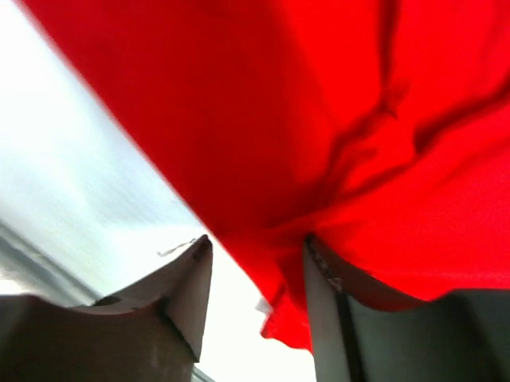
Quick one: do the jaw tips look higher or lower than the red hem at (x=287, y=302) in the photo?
Higher.

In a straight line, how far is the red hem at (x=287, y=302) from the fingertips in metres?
0.046 meters.

